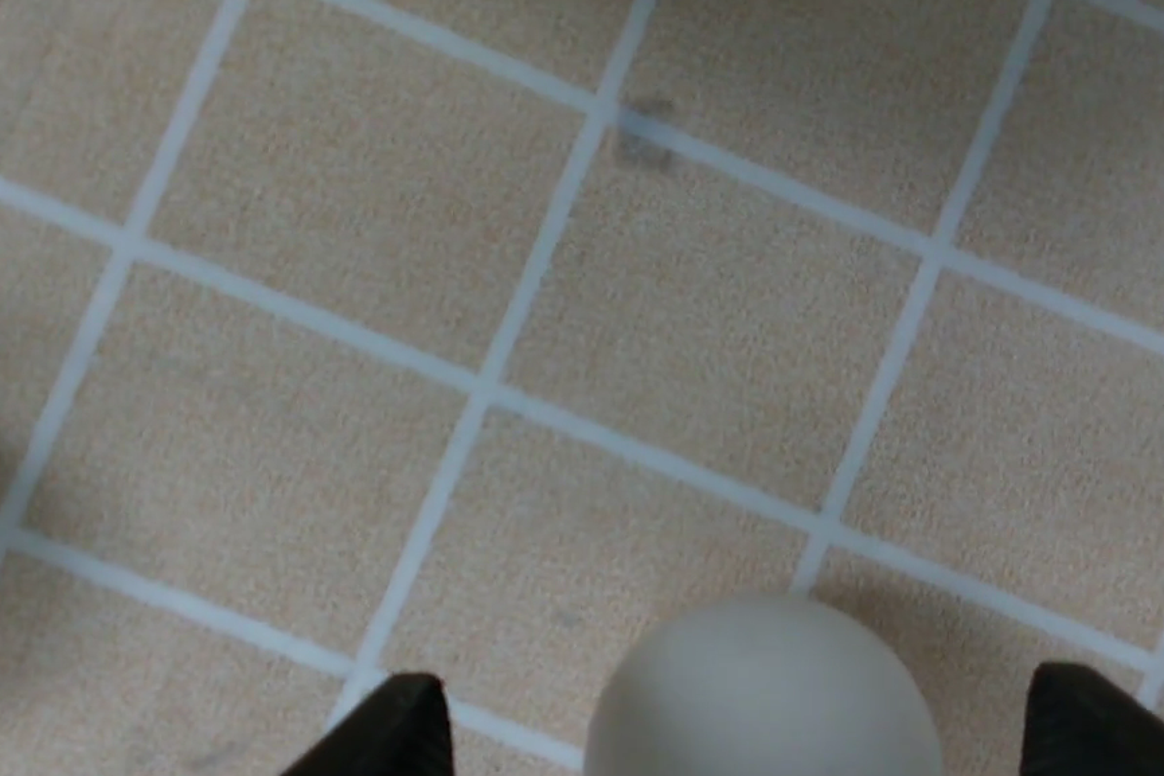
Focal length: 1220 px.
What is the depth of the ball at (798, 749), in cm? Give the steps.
Actual span ≈ 4.0 cm
Endpoints: (586, 749), (938, 749)
Apparent span = 938 − 586 = 352 px
Distance from the camera = focal length × actual span ÷ apparent span = 1220 × 4.0 ÷ 352 = 13.9 cm
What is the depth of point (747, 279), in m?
0.159
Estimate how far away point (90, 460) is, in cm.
15.3
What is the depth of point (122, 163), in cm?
15.4
